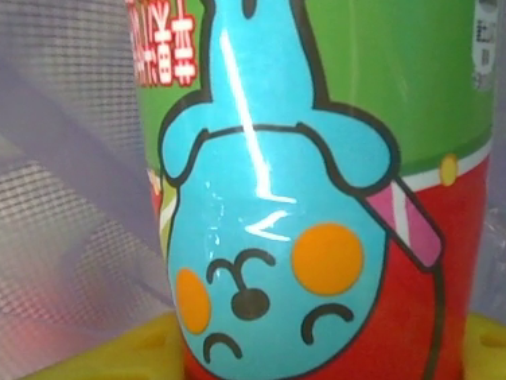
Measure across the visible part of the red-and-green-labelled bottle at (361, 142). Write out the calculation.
Physical span ≈ 4.6 cm
Opposite edges: (147, 142), (489, 142)
Span in the image = 489 − 147 = 342 px
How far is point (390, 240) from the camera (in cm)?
6.3
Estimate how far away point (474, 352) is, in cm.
7.5
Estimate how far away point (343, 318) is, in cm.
6.3
